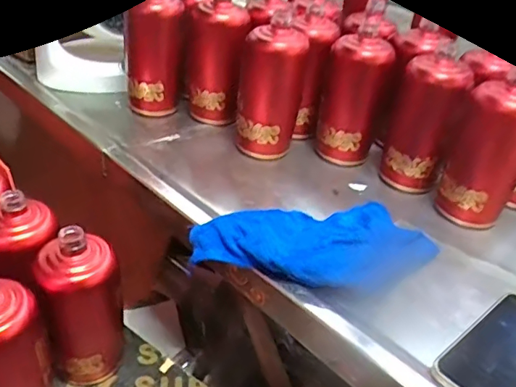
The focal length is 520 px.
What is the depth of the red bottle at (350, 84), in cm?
68.8
